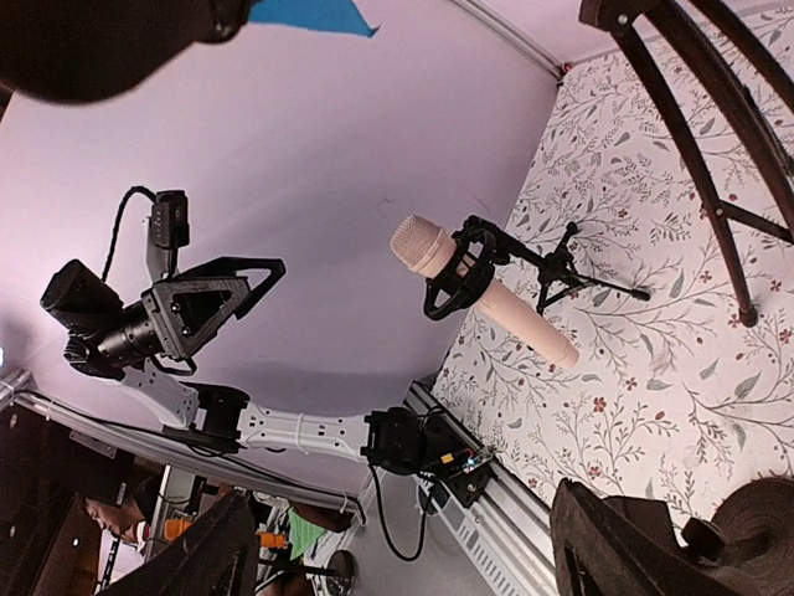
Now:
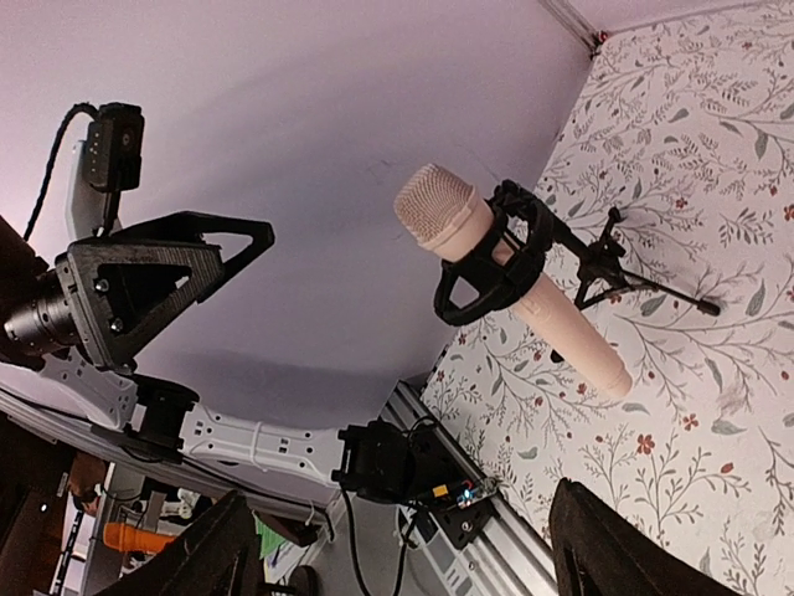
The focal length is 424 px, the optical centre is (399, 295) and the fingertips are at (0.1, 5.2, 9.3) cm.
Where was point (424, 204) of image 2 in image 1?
[409, 243]
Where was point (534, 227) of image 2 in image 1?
[483, 250]
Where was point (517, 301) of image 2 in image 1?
[477, 301]
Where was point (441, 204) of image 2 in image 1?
[419, 242]
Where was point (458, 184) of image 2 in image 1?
[430, 227]
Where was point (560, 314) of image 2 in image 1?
[511, 308]
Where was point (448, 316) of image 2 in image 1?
[431, 313]
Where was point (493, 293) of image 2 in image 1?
[456, 296]
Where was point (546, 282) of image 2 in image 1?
[498, 286]
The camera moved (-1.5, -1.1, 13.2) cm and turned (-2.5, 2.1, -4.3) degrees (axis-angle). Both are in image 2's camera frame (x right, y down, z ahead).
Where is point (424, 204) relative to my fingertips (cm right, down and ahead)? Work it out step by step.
Same point in image 1: (409, 243)
Lens distortion: small
Without the rotation = (409, 243) rotated by (2.5, -2.1, 4.3) degrees = (398, 224)
Parallax in x = 398 - 424 = -26 px
Pixels from centre = 398 - 399 = -1 px
Depth = (focal length × move right - pixels from centre × move ahead) / parallax = (424 × (-1.5) - (-1) × 13.2) / (-26) = (-636 - (-13.2)) / (-26) = -622.8 / (-26) = 24.0 cm
Right of the camera ≈ 1.5 cm
Down from the camera ≈ -5.3 cm
Offset = (right, down, depth) - fingertips = (1.5, -5.3, 24.0) - (0.1, 5.2, 9.3) = (1.4, -10.5, 14.7) cm
Between the fingers? no
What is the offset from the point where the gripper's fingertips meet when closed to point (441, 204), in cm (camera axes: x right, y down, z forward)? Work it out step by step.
Same point in image 1: (419, 242)
Lens distortion: small
Without the rotation = (419, 242) rotated by (2.5, -2.1, 4.3) degrees = (408, 224)
Parallax in x = 408 - 441 = -33 px
Pixels from centre = 408 - 399 = 9 px
Depth = (focal length × move right - pixels from centre × move ahead) / parallax = (424 × (-1.5) - 9 × 13.2) / (-33) = (-636 - 118.8) / (-33) = -754.8 / (-33) = 22.9 cm
Right of the camera = (x - centre x) × depth / focal length = (441 - 399) × 22.9 / 424 = 2.3 cm
Down from the camera = (y - centre y) × depth / focal length = (204 - 295) × 22.9 / 424 = -4.9 cm
Offset = (right, down, depth) - fingertips = (2.3, -4.9, 22.9) - (0.1, 5.2, 9.3) = (2.2, -10.1, 13.6) cm
Between the fingers? no
